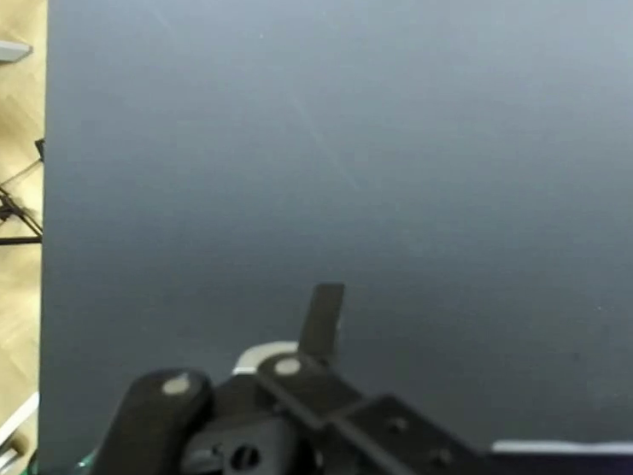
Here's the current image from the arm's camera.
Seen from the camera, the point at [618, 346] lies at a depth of 54.9 cm.
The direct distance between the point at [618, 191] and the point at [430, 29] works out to 21.7 cm.
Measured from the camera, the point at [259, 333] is 63.8 cm away.
